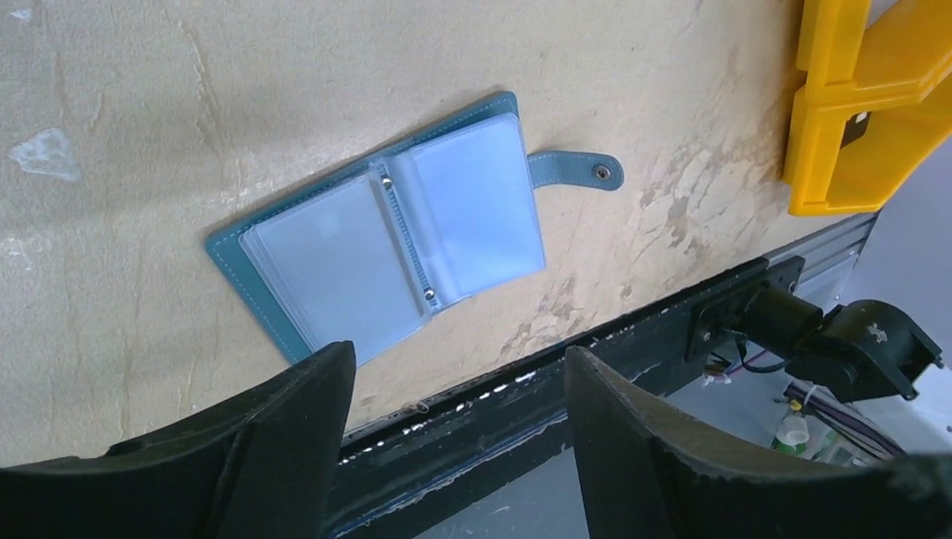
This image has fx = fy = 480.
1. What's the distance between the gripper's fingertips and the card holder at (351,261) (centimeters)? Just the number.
9.7
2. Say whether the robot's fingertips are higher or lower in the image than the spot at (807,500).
higher
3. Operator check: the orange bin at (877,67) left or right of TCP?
right
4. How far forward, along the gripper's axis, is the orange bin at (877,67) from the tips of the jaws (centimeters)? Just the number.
25.8
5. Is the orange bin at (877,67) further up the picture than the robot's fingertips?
yes
